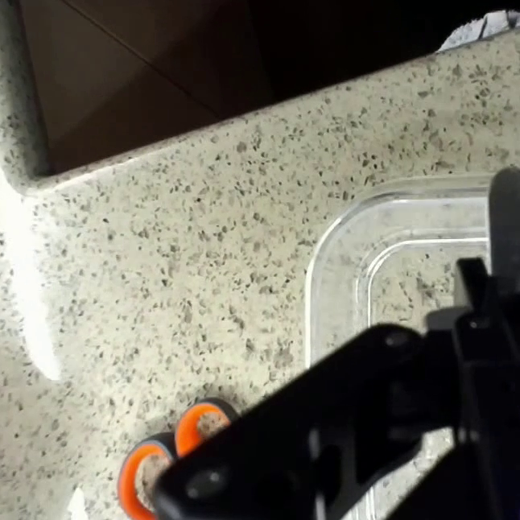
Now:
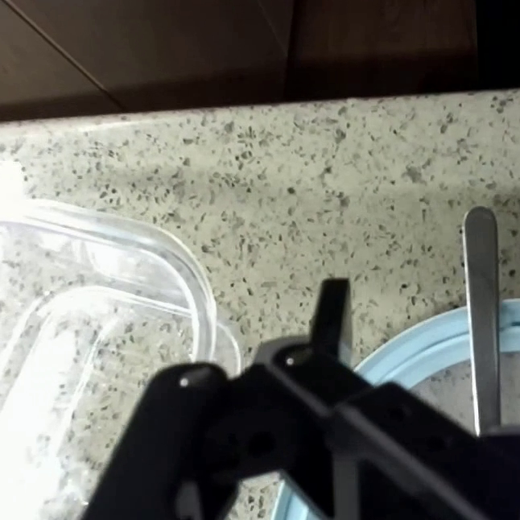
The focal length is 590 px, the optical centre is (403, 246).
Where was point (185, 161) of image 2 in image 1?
[429, 112]
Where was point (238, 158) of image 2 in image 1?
[478, 96]
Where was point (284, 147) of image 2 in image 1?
[517, 76]
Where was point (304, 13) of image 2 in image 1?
out of view
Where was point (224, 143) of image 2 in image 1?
[459, 87]
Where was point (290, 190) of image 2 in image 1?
out of view
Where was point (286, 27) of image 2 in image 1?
out of view
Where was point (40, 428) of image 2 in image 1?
hidden
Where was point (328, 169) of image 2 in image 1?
out of view
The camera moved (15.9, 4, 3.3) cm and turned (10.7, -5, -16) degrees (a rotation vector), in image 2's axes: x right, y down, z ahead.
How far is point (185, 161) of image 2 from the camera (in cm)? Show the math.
Match in image 1: (429, 112)
Lens distortion: small
Corrected for the turn = (429, 112) rotated by (-10.7, 5, 16) degrees = (500, 242)
Disparity in x = 500 − 185 = 315 px
Pixels from centre = 500 − 403 = 97 px
Depth = (focal length × move right − pixels from centre × move ahead) / disparity = (590 × 15.9 − 97 × 3.3) / 315 = (9381 − 320.1) / 315 = 9060.9 / 315 = 28.8 cm
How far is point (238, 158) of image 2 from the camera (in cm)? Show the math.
Match in image 1: (478, 96)
Lens distortion: small
Corrected for the turn = (478, 96) rotated by (-10.7, 5, 16) degrees = (551, 239)
Disparity in x = 551 − 238 = 313 px
Pixels from centre = 551 − 403 = 148 px
Depth = (focal length × move right − pixels from centre × move ahead) / disparity = (590 × 15.9 − 148 × 3.3) / 313 = (9381 − 488.4) / 313 = 8892.6 / 313 = 28.4 cm
